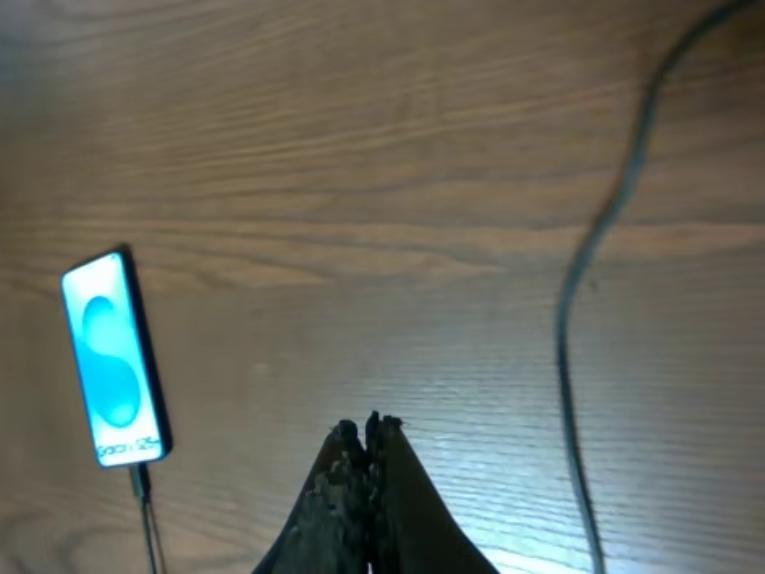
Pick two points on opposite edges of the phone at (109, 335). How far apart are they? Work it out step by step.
Physical size ≈ 15.8 cm
Opposite edges: (92, 257), (137, 462)
Apparent size = √((137 - 92)² + (462 - 257)²) = 210 px
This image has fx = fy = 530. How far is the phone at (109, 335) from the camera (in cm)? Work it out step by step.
Depth = focal length × physical size / apparent size = 530 × 15.8 / 210 = 39.9 cm
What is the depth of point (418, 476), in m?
0.075
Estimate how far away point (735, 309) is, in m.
0.234
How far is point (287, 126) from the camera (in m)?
0.334
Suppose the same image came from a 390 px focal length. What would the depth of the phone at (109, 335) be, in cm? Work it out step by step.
Depth = focal length × physical size / apparent size = 390 × 15.8 / 210 = 29.3 cm
